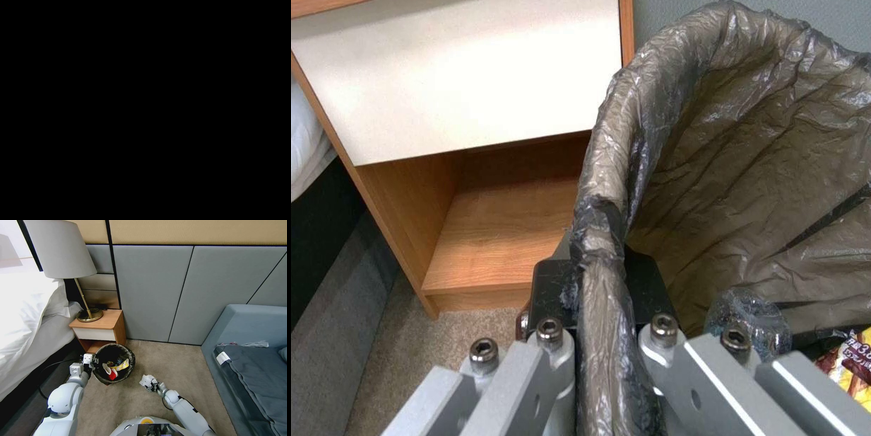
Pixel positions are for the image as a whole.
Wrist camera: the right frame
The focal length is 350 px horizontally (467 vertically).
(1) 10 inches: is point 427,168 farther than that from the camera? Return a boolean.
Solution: true
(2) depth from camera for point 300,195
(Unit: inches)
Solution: I'd estimate 14.6 inches.
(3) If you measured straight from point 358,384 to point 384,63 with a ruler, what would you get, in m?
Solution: Roughly 0.390 metres.
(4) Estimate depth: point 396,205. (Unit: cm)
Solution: It's 49.5 centimetres away.
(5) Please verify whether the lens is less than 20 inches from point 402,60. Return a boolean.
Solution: true
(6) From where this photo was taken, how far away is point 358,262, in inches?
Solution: 20.7 inches from the camera.
